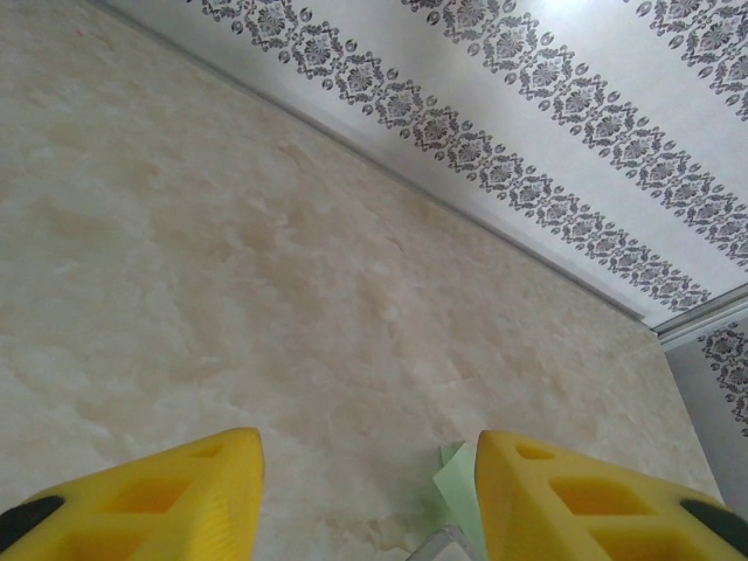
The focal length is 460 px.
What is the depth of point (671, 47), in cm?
51.2
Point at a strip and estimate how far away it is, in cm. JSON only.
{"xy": [329, 59], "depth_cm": 54.5}
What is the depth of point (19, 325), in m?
0.29
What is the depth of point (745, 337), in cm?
79.1
